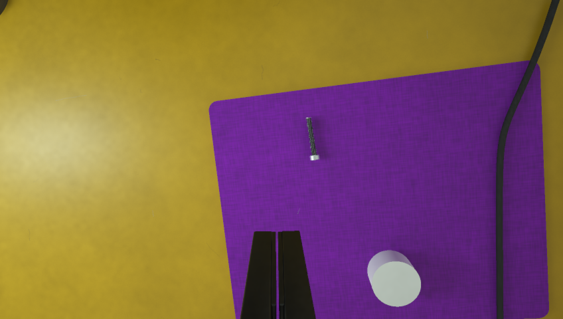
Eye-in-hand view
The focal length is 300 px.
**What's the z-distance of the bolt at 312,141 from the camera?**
Its depth is about 280 millimetres.

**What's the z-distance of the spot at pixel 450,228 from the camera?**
Its depth is about 278 millimetres.

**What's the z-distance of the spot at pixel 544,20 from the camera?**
Its depth is about 255 millimetres.

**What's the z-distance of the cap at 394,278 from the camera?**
Its depth is about 264 millimetres.

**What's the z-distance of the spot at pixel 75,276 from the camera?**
Its depth is about 335 millimetres.

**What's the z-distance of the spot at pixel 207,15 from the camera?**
Its depth is about 289 millimetres.

